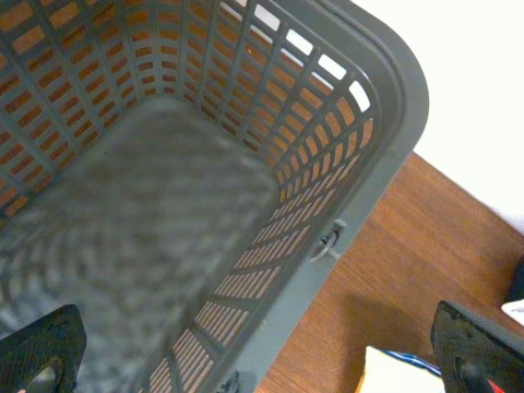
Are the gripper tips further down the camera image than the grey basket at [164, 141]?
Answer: Yes.
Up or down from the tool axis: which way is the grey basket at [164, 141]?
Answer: Down.
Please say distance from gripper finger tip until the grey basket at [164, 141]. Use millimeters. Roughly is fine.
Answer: 416 millimetres.
